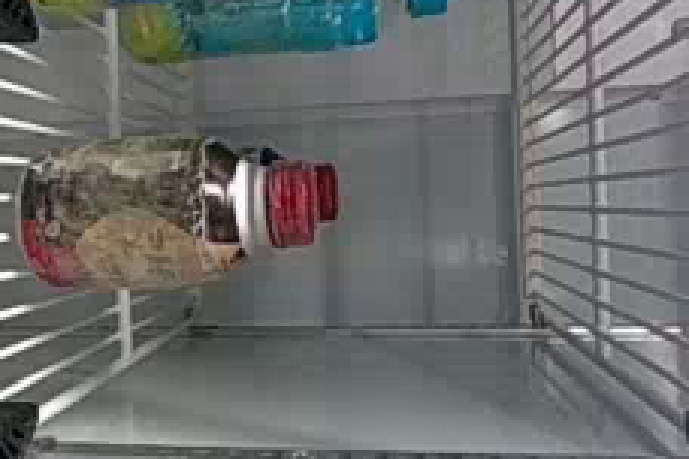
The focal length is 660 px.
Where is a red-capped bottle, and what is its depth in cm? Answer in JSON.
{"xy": [146, 212], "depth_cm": 27.7}
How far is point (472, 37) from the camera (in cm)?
53.0
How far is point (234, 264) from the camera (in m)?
0.29
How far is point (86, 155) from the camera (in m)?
0.29
